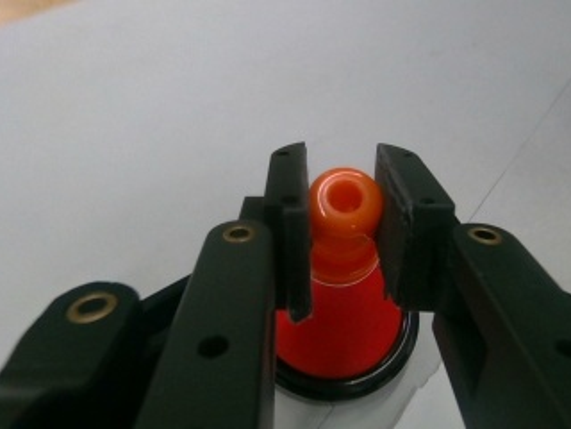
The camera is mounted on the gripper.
Operator: The orange stamp at (345, 202): less than 20 centimeters from camera?
Robot: Yes
Operator: Work out how far the orange stamp at (345, 202) is from the point at (172, 304). (Unit: cm) No need to be exact. Digits only.
Robot: 5
Operator: Camera distance of the point at (252, 270)? (Unit: cm) No need to be exact. Digits only.
Robot: 6
Operator: What's the range from the camera to the point at (300, 31)? (Unit: cm) No need to be exact. Digits only.
Robot: 27
Operator: The point at (191, 81) closer than 9.8 centimeters to the lens?
Robot: No
